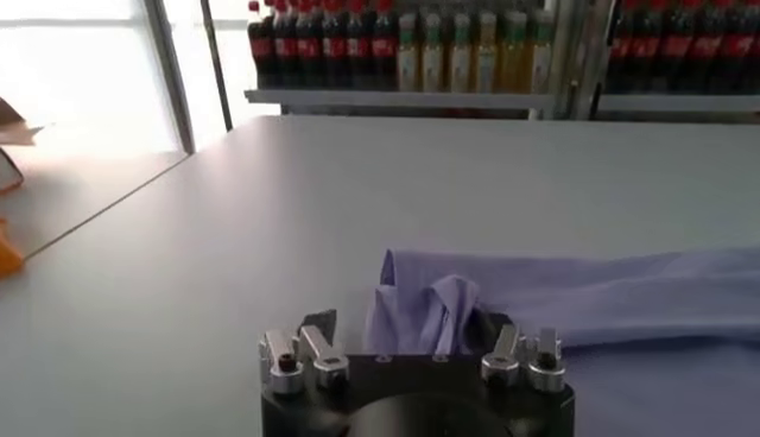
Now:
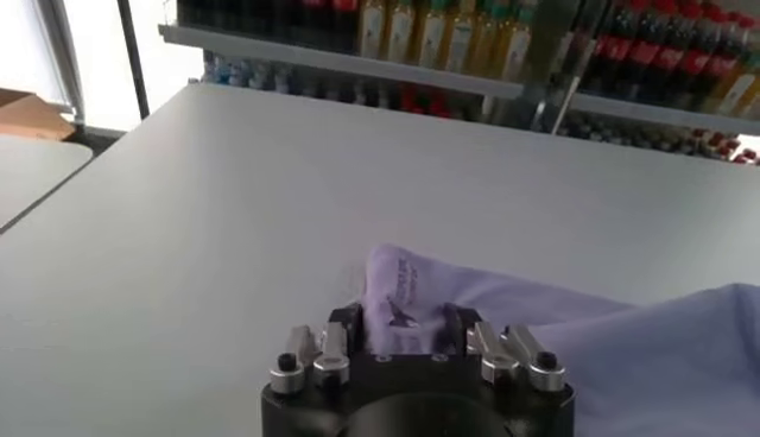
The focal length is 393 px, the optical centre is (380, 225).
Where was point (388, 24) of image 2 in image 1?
[421, 61]
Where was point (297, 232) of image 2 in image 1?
[305, 184]
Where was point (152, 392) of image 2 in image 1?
[204, 248]
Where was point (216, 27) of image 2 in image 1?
[287, 86]
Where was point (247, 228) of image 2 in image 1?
[273, 184]
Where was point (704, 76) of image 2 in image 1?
[752, 58]
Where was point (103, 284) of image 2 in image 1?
[186, 209]
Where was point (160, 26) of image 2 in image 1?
[245, 91]
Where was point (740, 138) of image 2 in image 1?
out of view
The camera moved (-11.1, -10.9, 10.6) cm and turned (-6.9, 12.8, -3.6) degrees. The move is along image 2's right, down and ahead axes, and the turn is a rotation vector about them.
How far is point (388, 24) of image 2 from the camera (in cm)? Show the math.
In image 1: (421, 61)
Lens distortion: small
With the camera's turn undone = (421, 61) rotated by (6.9, -12.8, 3.6) degrees = (345, 3)
Disparity in x = 345 - 388 = -43 px
Pixels from centre = 345 - 380 = -35 px
Depth = (focal length * move right - pixels from centre * move ahead) / disparity = (393 * (-11.1) - (-35) * 10.6) / (-43) = (-4362.3 - (-371)) / (-43) = -3991.3 / (-43) = 92.8 cm
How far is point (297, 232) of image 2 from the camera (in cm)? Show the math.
In image 1: (305, 184)
Lens distortion: small
With the camera's turn undone = (305, 184) rotated by (6.9, -12.8, 3.6) degrees = (210, 122)
Disparity in y = 122 - 232 = -110 px
Pixels from centre = 122 - 225 = -103 px
Depth = (focal length * move down - pixels from centre * move ahead) / disparity = (393 * (-10.9) - (-103) * 10.6) / (-110) = (-4283.7 - (-1091.8)) / (-110) = -3191.9 / (-110) = 29.0 cm
